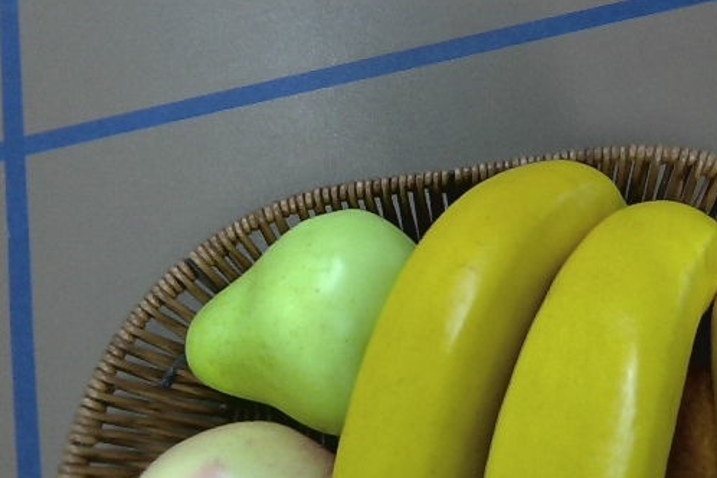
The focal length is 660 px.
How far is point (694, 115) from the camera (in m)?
0.291
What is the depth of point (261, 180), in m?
0.297
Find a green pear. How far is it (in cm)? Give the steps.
Position in the image: (278, 340)
Edge pixels: (256, 401), (331, 212)
Span in the image = √((331 − 256)² + (401 − 212)²) = 203 px
Physical span ≈ 6.7 cm
Distance = focal length × physical span / span in the image = 660 × 6.7 / 203 = 21.8 cm
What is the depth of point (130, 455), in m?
0.242
